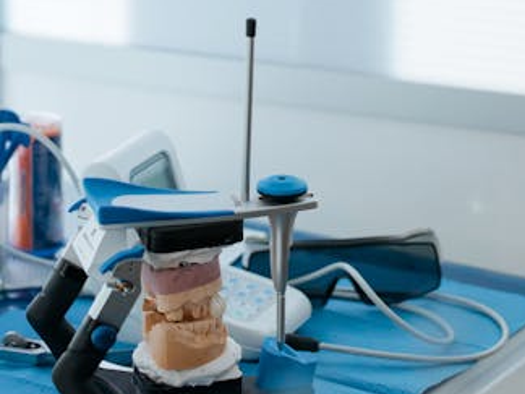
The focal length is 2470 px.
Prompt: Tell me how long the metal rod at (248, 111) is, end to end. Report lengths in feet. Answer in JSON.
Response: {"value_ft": 0.4}

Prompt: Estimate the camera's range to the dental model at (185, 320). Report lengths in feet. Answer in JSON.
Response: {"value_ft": 4.7}

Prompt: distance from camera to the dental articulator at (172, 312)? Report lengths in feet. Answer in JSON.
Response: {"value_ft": 4.7}

